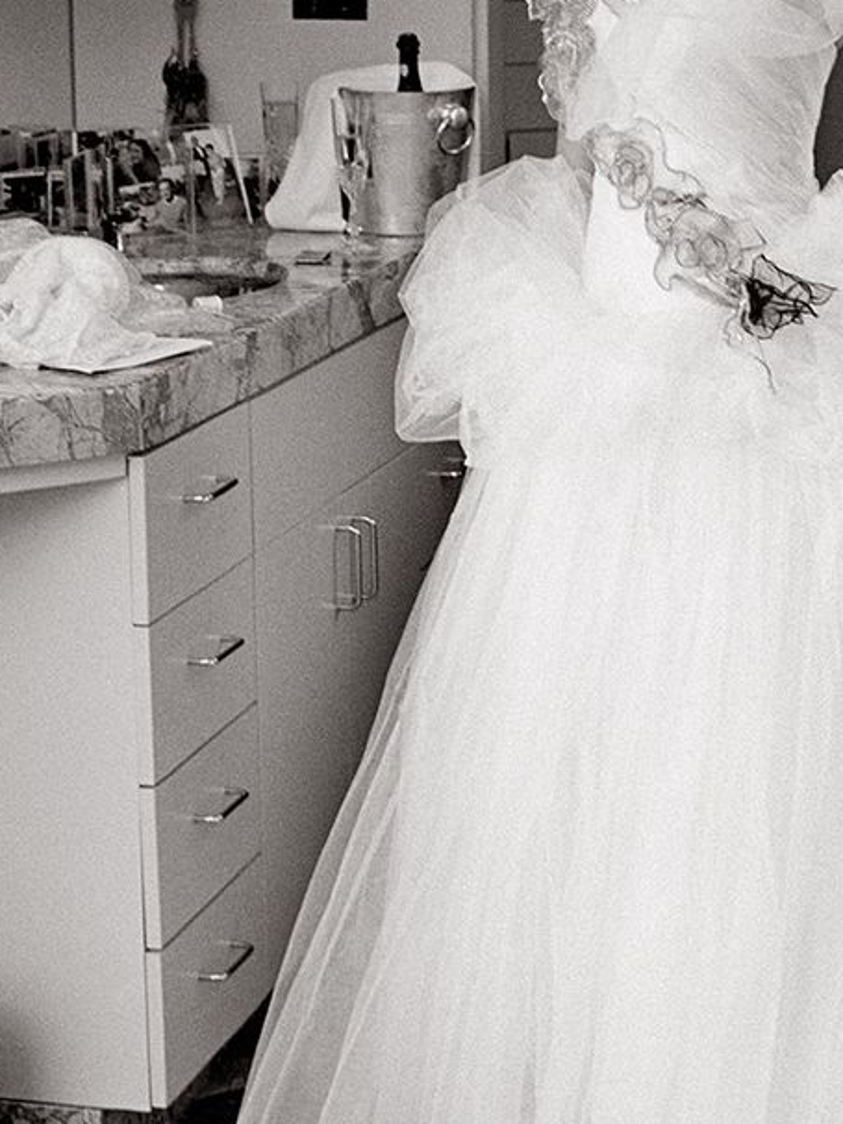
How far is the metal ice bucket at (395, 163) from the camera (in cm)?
356.8
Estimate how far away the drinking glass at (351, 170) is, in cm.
358.6
